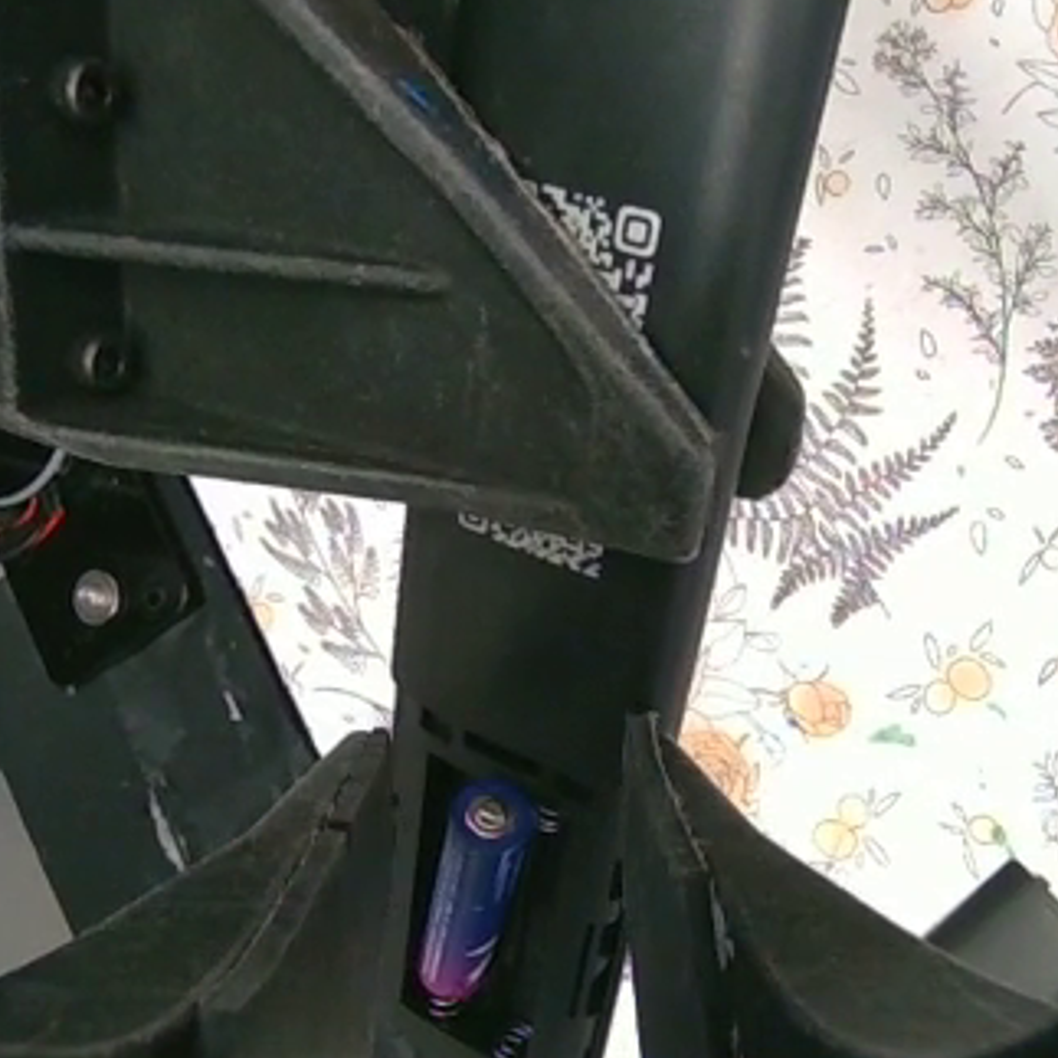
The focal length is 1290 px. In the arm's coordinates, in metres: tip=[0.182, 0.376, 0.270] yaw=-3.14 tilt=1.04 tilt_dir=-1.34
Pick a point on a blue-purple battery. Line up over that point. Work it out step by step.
Blue-purple battery: pixel (492, 823)
Spot straight below the gripper: (527, 756)
Error right in the picture ≈ -0.007 m
Error up in the picture ≈ -0.008 m
Picture right, in the arm's axes = (cos(yaw), sin(yaw)) = (cos(-3.14), sin(-3.14)) = (-1.000, -0.002)
Picture up, in the arm's axes = (-sin(yaw), cos(yaw)) = (0.002, -1.000)
Move = error right × picture right + error up × picture up = -0.007 × (-1.000, -0.002) + (-0.008) × (0.002, -1.000) = (0.007, 0.008) m
Goal = tip + move = (0.182, 0.376) + (0.007, 0.008) = (0.189, 0.384) m
Distance to move = √(0.007² + 0.008²) = 0.011 m
Already lined up (within 0.02 m)? 0.011 < 0.02, so yes
